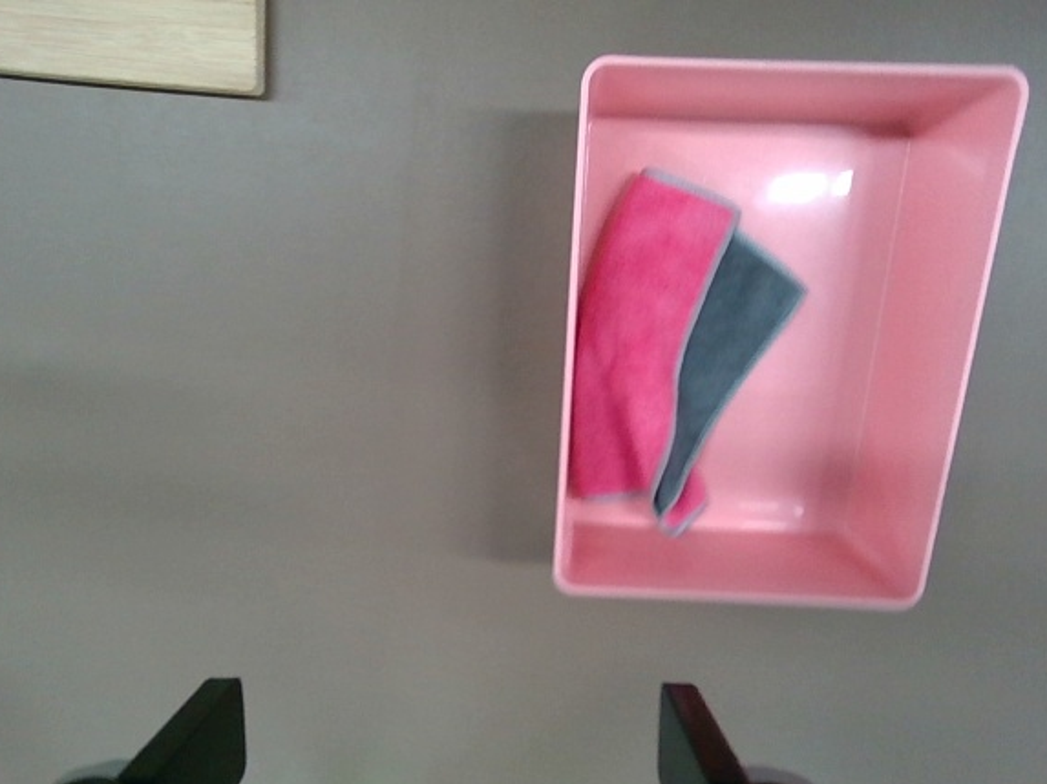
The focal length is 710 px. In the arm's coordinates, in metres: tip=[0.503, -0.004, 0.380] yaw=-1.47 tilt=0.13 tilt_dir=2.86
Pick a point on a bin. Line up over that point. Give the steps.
Bin: pixel (949, 366)
Where the gripper would land: (510, 402)
Error right in the image ≈ 0.271 m
Error up in the image ≈ 0.039 m
Image right, in the arm's axes = (cos(yaw), sin(yaw)) = (cos(-1.47), sin(-1.47)) = (0.101, -0.995)
Image up, in the arm's axes = (-sin(yaw), cos(yaw)) = (0.995, 0.101)
Move = error right × image right + error up × image up = 0.271 × (0.101, -0.995) + 0.039 × (0.995, 0.101) = (0.066, -0.266) m
New position = tip + move = (0.503, -0.004) + (0.066, -0.266) = (0.569, -0.270) m
Length of the move = √(0.066² + (-0.266)²) = 0.274 m
Lined up already (within 0.02 m)? 0.274 ≥ 0.02, so no
